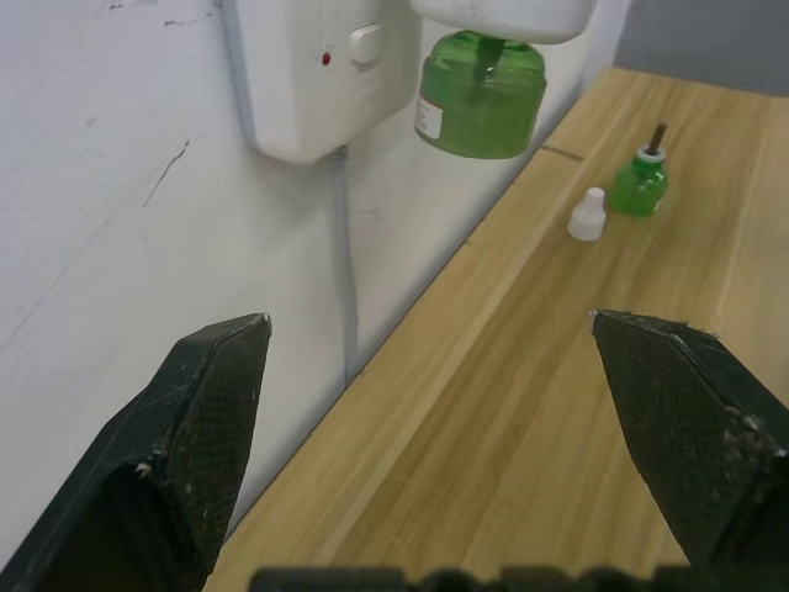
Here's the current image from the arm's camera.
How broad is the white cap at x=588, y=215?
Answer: about 0.028 m
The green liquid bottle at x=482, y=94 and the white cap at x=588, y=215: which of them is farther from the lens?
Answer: the white cap
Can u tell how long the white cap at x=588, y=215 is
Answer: about 0.045 m
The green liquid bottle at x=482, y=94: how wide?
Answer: about 0.043 m
